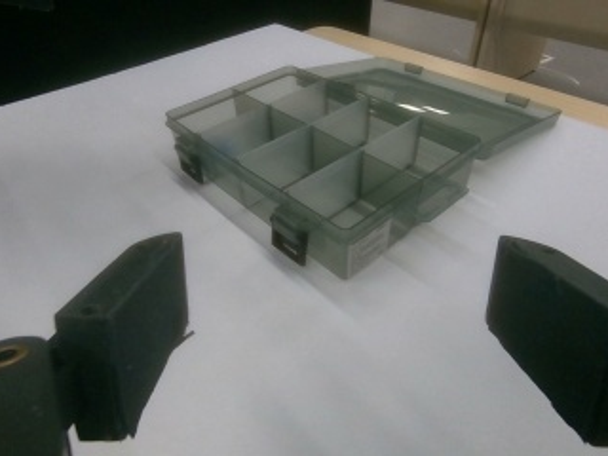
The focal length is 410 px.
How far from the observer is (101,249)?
0.879ft

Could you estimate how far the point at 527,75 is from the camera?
195.8 cm

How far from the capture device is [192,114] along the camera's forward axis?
1.101ft

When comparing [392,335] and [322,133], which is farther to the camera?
[322,133]

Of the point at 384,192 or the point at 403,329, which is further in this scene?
the point at 384,192

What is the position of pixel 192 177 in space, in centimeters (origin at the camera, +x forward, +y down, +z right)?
(31.5, -3.9, -8.5)

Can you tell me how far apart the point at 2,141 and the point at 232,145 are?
24.0cm

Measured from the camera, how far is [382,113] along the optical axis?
0.326 meters

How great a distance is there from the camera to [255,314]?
0.225 m

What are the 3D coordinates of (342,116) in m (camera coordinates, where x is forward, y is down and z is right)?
(0.314, -0.084, 0.030)

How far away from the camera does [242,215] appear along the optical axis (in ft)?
0.945

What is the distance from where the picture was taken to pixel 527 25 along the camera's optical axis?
1.401m

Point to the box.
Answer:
(335, 158)

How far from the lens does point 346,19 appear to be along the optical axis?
3.747ft

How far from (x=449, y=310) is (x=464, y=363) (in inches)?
1.24

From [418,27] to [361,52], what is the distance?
2146mm

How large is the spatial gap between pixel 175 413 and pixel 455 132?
24.2cm

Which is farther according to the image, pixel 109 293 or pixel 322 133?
pixel 322 133
